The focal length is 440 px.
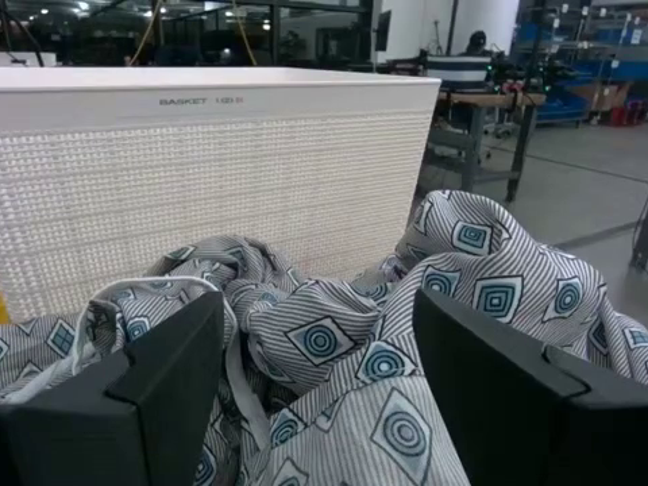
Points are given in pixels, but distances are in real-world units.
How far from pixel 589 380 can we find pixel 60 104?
0.830ft

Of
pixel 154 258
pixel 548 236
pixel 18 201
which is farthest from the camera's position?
pixel 548 236

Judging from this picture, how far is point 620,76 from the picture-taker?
462.2 cm

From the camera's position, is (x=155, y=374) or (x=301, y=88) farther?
(x=301, y=88)

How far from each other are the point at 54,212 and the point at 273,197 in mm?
144

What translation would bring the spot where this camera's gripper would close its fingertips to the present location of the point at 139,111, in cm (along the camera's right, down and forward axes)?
(-10.7, -9.4, 13.4)

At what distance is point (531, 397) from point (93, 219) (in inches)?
10.04

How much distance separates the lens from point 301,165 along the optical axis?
32.4 cm

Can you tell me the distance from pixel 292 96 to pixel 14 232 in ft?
0.622

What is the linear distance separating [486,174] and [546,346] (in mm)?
3163

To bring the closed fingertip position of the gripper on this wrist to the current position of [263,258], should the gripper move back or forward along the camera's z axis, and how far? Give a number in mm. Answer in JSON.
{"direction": "forward", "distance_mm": 158}

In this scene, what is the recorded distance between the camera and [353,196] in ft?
1.198

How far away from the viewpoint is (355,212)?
374 mm

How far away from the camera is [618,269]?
213.5 cm

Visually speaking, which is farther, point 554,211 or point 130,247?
point 554,211

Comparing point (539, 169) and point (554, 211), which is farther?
point (539, 169)

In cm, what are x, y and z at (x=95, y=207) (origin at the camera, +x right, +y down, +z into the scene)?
(-13.7, -2.1, 25.2)

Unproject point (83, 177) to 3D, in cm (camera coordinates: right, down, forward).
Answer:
(-13.9, -3.8, 24.1)

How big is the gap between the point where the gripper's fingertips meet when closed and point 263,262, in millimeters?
158

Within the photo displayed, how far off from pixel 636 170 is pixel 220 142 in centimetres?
405.3

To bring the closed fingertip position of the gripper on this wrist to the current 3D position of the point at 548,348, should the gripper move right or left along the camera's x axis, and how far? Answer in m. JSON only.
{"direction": "right", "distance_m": 0.037}

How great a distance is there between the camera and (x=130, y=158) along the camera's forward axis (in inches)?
9.91

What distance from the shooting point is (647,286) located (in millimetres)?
1993

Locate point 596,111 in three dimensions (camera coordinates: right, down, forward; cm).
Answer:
(277.9, -135.2, 474.4)

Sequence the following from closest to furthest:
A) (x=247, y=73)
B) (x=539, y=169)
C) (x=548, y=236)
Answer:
(x=247, y=73) → (x=548, y=236) → (x=539, y=169)

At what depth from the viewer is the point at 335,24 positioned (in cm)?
450.6

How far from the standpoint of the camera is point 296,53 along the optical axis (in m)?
4.543
